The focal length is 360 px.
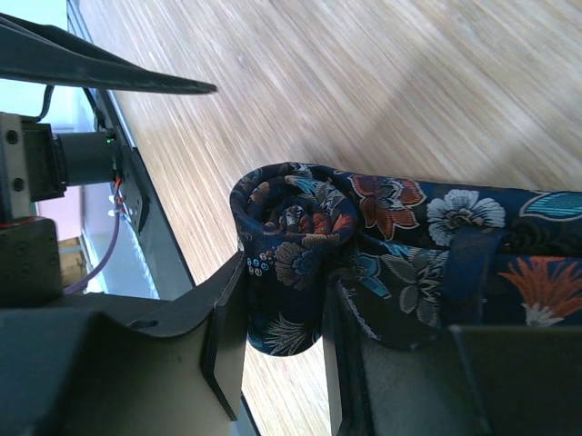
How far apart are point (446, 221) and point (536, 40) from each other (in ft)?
0.174

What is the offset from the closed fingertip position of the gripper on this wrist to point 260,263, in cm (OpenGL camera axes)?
(-0.7, 0.3, 3.5)

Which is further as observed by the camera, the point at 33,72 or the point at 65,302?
the point at 65,302

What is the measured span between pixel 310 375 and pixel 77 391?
18.8 centimetres

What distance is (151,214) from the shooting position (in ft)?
1.299

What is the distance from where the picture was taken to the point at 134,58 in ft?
1.162

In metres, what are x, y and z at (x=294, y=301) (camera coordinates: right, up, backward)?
(0.001, -0.027, -0.115)

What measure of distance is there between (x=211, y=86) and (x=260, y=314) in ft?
0.282

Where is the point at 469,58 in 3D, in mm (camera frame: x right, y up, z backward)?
(54, 48, -107)

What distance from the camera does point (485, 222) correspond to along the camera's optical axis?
0.327 feet

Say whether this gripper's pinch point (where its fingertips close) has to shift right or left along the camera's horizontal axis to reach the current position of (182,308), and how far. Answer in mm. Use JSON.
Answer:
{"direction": "left", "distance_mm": 23}

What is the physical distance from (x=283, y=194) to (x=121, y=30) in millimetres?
341

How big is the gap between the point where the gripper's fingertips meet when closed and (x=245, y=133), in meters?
0.098

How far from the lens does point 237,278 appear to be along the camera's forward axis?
0.358 ft

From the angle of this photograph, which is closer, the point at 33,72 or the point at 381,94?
the point at 33,72

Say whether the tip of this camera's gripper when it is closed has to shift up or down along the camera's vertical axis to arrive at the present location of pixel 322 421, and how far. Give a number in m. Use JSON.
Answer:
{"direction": "down", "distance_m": 0.099}

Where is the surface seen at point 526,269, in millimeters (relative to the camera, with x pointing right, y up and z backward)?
(59, -13, -88)

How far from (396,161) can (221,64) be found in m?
0.142

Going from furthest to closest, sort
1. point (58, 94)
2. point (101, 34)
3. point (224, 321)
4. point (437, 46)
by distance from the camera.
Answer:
point (58, 94), point (101, 34), point (437, 46), point (224, 321)

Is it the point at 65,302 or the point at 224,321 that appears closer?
the point at 224,321

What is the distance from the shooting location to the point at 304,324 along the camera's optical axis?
11.9 cm

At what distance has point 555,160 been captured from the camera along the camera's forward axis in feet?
0.309

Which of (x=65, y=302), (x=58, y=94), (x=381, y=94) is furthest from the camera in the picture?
(x=58, y=94)

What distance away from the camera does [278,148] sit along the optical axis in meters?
0.190

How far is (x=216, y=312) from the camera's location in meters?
0.083

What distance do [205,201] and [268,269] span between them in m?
0.177

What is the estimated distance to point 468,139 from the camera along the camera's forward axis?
111mm
